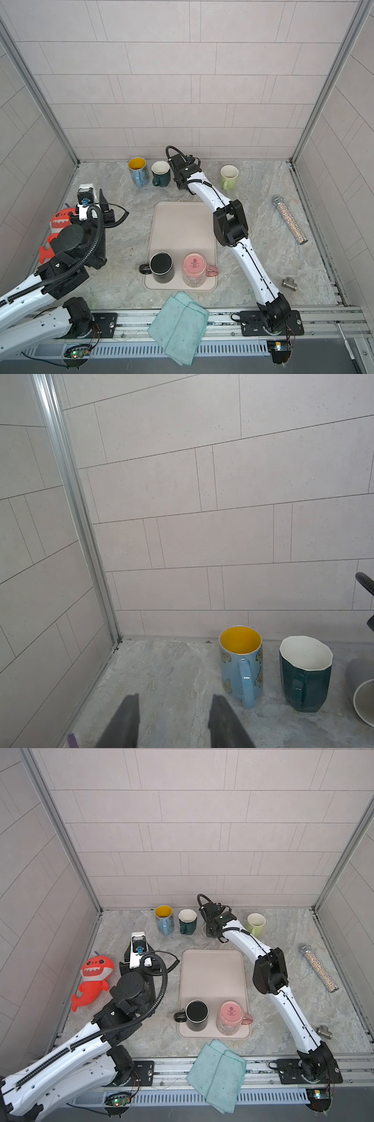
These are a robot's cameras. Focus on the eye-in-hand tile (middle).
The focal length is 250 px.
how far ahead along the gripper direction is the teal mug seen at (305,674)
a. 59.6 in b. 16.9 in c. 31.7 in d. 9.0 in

d.

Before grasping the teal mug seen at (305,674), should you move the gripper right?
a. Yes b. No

a.

